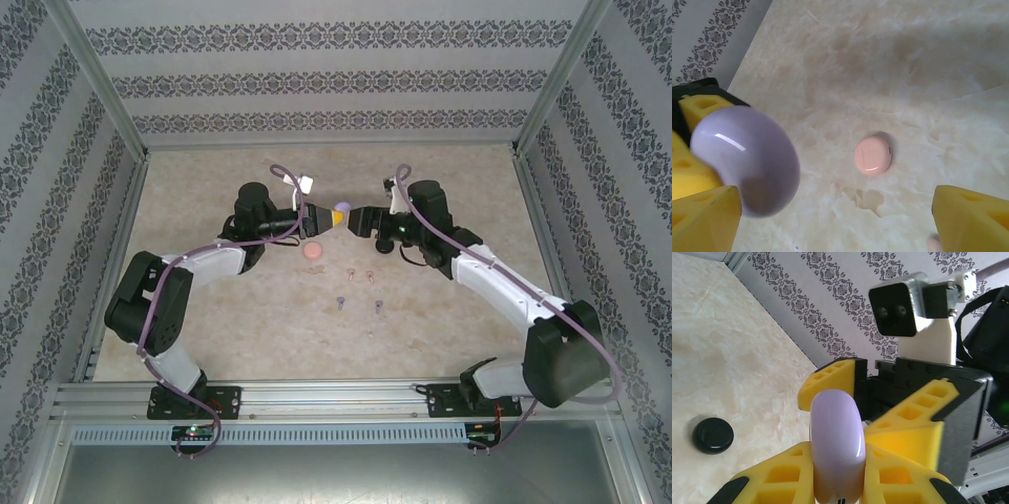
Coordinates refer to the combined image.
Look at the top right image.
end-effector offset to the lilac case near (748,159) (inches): left: 1.2, up: 0.7 and forward: 0.1
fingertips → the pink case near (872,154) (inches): 8.3
